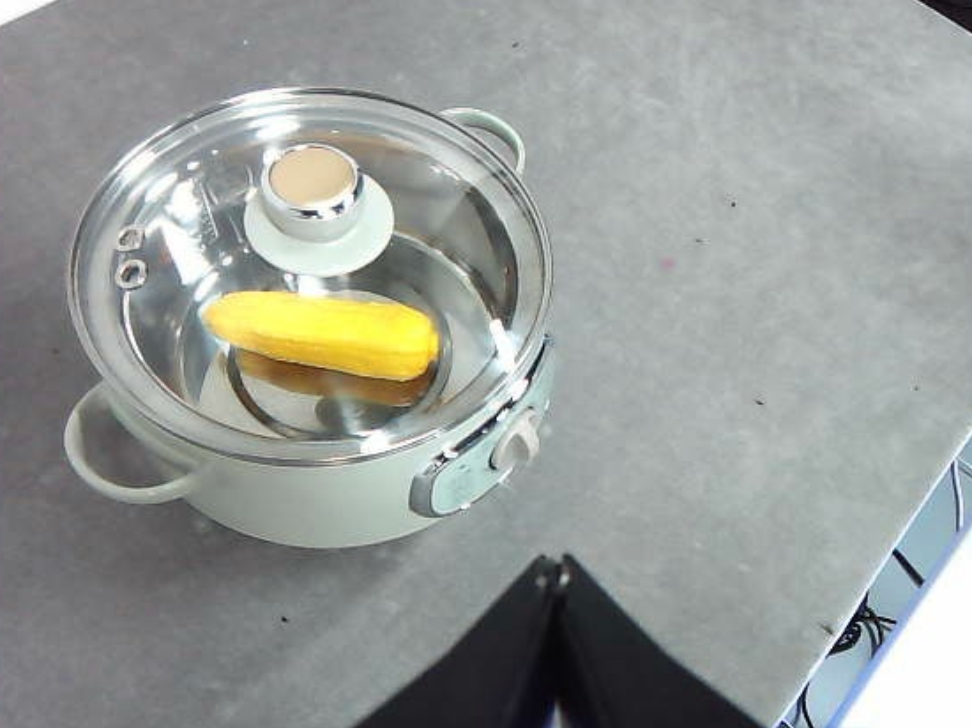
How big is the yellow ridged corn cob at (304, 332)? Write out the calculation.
Physical span ≈ 13.1 cm
Endpoints: (206, 323), (436, 345)
Span in the image = √((436 - 206)² + (345 - 323)²) = 231 px
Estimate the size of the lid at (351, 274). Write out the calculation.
Physical span ≈ 23.9 cm
Endpoints: (71, 274), (550, 274)
Span in the image = 550 - 71 = 479 px
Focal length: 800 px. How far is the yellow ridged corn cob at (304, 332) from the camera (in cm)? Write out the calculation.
Depth = focal length · physical span / span in the image = 800 · 13.1 / 231 = 45.4 cm
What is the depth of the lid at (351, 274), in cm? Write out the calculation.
Depth = focal length · physical span / span in the image = 800 · 23.9 / 479 = 39.9 cm
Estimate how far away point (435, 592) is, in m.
0.484
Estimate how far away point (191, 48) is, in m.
0.656
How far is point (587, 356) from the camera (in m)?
0.573
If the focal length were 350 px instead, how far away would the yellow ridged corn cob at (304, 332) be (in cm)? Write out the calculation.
Depth = focal length · physical span / span in the image = 350 · 13.1 / 231 = 19.8 cm
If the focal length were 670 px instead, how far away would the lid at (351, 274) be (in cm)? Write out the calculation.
Depth = focal length · physical span / span in the image = 670 · 23.9 / 479 = 33.4 cm
